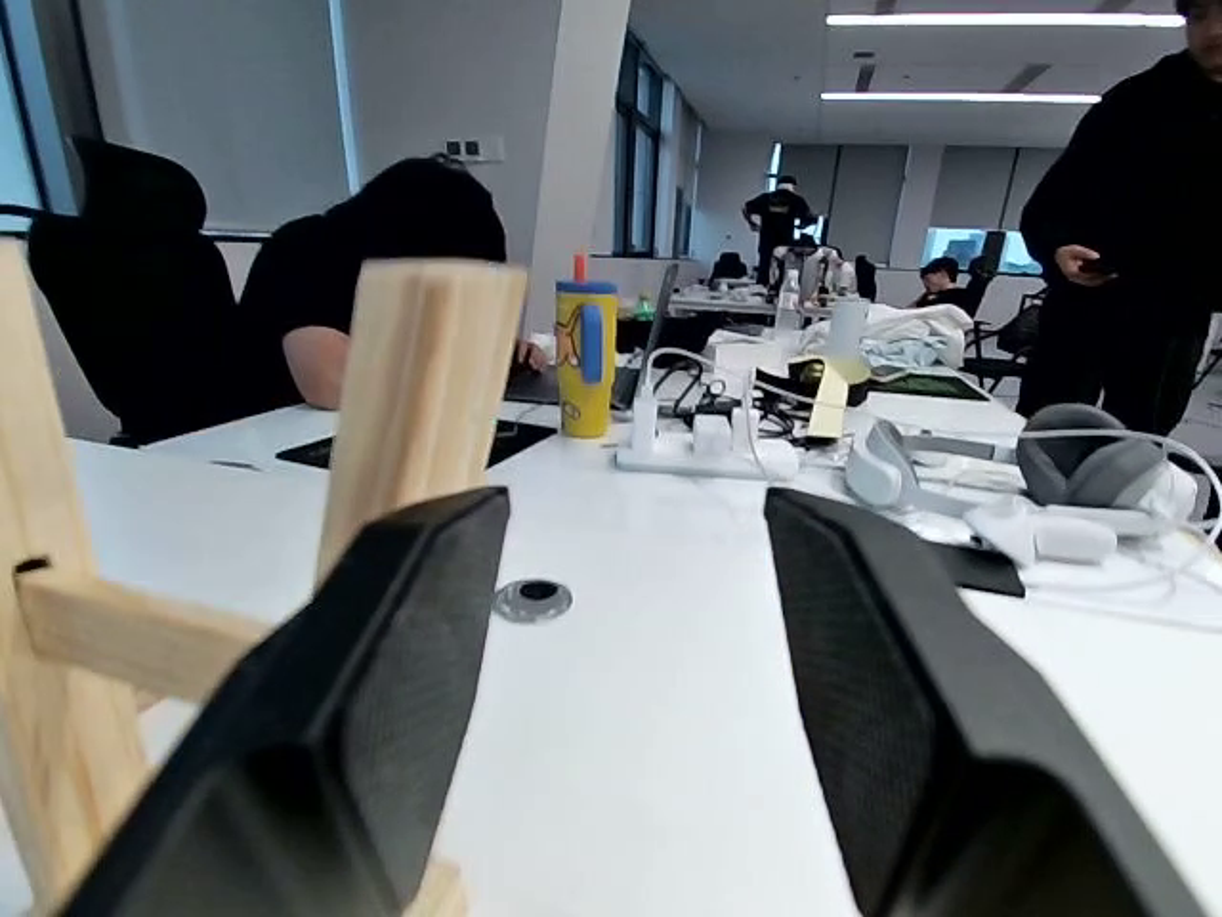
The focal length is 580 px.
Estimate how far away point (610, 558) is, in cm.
48.6
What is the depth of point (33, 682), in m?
0.144
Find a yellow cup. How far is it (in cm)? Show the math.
Pixel: (587, 306)
Edges: (558, 360), (613, 360)
Size in pixels = 613 - 558 = 55 px
True size ≈ 7.6 cm
Depth = focal length × true size / size in pixels = 580 × 7.6 / 55 = 80.1 cm
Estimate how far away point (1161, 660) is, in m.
0.383
